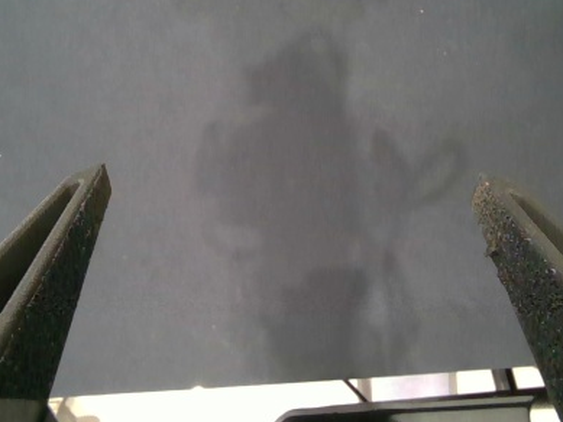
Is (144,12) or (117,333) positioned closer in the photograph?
(144,12)

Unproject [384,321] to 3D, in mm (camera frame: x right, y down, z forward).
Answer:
(72, 78, 341)

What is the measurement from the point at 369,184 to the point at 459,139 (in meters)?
0.061

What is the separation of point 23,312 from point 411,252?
280 millimetres

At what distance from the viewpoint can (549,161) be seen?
0.299 metres

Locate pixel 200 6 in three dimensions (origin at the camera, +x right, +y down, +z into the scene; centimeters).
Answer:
(-4.9, -12.3, 27.4)

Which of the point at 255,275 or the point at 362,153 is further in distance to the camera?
the point at 255,275

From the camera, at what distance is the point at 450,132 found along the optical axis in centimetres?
29.5

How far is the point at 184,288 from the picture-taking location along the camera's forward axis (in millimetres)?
339

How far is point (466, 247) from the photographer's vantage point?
32.0 centimetres

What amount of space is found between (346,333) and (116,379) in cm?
18.5

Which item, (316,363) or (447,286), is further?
(316,363)

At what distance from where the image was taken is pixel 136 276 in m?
0.337

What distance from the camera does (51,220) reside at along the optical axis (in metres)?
0.098

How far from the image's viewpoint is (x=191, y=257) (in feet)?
1.084

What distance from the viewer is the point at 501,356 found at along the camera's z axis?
34.5cm

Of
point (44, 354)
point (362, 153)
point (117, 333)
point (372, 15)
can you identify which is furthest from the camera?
point (117, 333)

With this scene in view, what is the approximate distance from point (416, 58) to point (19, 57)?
0.247 m

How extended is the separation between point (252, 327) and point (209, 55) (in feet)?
0.634

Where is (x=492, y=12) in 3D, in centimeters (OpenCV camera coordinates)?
(12.0, -11.4, 27.1)

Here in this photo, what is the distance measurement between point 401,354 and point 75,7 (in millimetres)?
321

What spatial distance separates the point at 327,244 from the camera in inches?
12.73

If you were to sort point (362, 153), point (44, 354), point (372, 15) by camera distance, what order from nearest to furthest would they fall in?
1. point (44, 354)
2. point (372, 15)
3. point (362, 153)
